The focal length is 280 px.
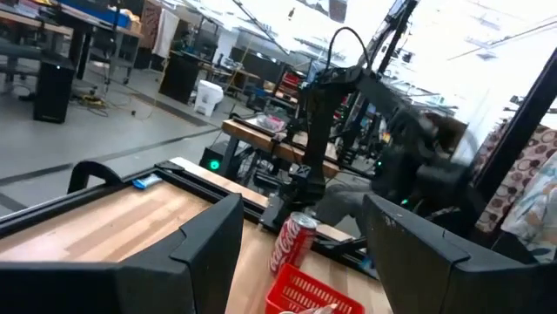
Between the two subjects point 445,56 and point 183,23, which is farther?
point 183,23

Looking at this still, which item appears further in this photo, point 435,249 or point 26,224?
point 26,224

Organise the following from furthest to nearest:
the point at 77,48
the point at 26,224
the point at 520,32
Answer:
the point at 520,32 → the point at 77,48 → the point at 26,224

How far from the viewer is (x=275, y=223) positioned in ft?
2.307

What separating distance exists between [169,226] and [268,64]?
5171mm

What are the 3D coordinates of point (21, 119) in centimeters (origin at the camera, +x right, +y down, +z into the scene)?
(-248.0, -38.6, 267.0)

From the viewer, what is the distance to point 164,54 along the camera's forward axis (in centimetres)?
531.1

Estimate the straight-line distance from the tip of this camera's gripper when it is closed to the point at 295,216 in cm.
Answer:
44.6

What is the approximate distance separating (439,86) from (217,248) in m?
5.362

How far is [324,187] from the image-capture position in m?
0.679

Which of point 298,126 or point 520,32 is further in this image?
point 520,32

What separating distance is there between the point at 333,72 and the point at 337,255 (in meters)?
0.438

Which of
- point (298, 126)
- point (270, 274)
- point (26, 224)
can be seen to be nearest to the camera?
point (26, 224)

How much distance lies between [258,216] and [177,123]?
13.602ft

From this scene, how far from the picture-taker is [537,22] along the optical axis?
367.7 cm

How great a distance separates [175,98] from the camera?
577.8cm

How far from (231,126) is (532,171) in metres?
2.982

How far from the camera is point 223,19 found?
5.307 meters

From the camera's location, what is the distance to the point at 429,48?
449.3 centimetres

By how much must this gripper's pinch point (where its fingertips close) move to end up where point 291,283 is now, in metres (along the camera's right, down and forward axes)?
(0.011, 0.202, 0.392)

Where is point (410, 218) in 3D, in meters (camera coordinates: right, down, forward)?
(0.039, 0.018, 0.084)

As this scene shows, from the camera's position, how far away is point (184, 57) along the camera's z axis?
548.4 centimetres

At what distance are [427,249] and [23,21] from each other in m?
4.050

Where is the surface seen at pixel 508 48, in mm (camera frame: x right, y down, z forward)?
(3313, -1607, 4037)

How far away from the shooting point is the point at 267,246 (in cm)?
64.1

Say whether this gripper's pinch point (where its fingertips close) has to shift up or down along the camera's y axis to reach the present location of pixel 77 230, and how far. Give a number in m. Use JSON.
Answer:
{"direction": "down", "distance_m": 0.099}

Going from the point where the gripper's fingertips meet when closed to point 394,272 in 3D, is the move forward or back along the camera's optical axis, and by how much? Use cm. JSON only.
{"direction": "back", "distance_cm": 2.6}
